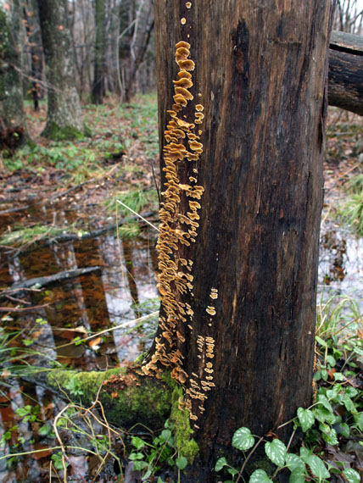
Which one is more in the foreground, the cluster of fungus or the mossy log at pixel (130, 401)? cluster of fungus
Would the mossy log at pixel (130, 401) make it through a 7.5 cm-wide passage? no
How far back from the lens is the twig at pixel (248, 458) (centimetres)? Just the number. 79.6
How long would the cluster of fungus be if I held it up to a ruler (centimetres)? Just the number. 74.8
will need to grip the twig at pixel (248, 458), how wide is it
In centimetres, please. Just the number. 0.5
